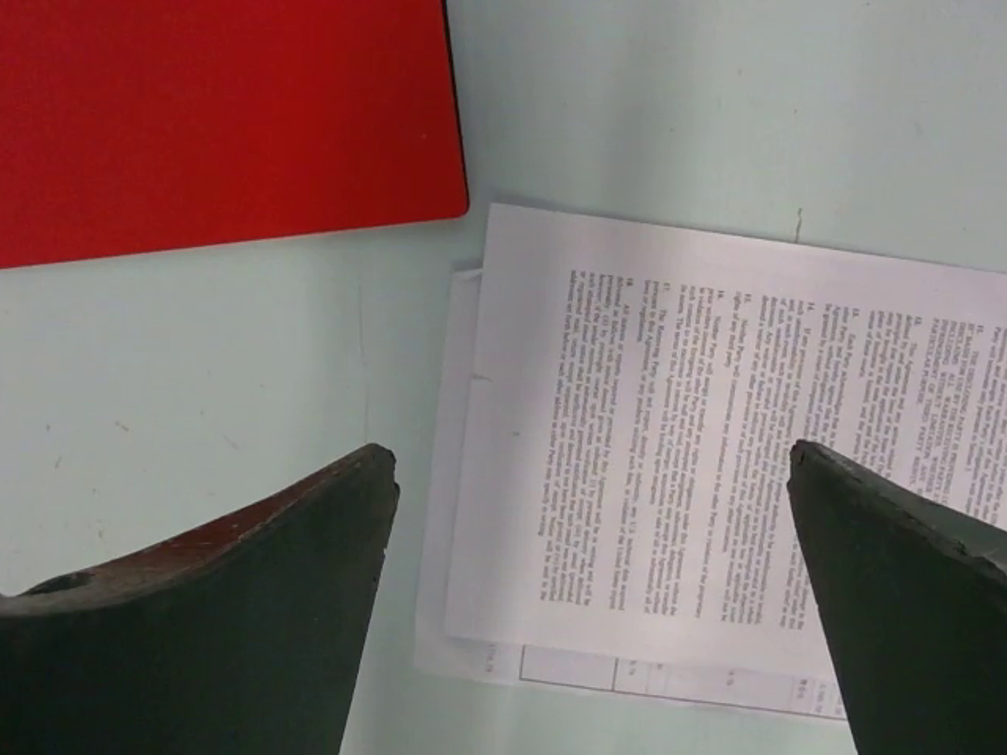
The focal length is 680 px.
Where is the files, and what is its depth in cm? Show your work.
Position in the image: (770, 425)
Endpoints: (730, 705), (792, 244)
Apparent size = sqrt((792 - 730)^2 + (705 - 244)^2) = 465 px
Real size: about 23.1 cm
Depth = focal length * real size / apparent size = 680 * 23.1 / 465 = 33.8 cm
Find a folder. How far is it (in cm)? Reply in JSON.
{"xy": [172, 126], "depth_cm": 30.3}
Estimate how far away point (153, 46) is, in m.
0.30
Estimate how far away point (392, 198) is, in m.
0.31
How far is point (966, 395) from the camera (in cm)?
32.2
